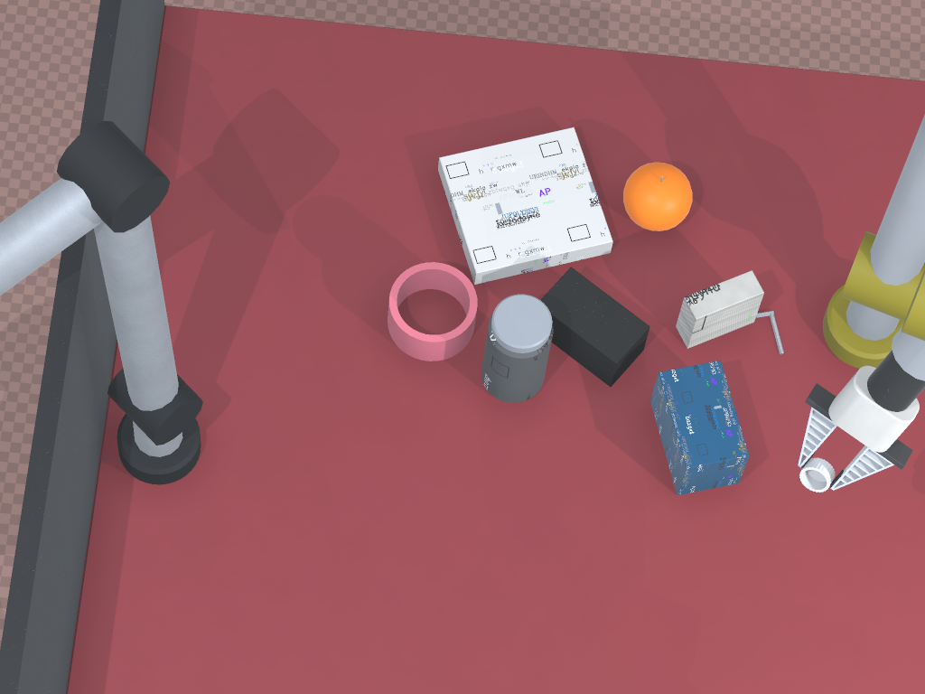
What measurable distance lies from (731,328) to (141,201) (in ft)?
2.857

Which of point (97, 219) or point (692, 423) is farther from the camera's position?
point (692, 423)

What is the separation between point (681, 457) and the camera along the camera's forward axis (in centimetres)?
302.5

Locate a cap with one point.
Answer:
(817,474)

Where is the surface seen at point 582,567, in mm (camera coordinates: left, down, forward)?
(-122, 224, 3041)

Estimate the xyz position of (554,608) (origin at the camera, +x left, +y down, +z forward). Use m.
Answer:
(-0.093, 0.264, 3.021)

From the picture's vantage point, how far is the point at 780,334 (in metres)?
3.164

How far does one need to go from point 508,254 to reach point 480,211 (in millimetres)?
59

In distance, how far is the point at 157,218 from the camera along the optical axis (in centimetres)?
318.0

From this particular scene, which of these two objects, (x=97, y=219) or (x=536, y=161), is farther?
(x=536, y=161)

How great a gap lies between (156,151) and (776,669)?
0.862m

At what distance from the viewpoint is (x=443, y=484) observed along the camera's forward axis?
3070mm

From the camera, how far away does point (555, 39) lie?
422.1 cm

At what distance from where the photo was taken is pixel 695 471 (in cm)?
302.6

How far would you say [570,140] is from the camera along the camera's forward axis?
10.550ft

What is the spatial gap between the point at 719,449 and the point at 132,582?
1.992ft

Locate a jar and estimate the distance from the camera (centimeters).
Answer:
(517, 348), 299.2 centimeters

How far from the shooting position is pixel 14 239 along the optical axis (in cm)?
250.2
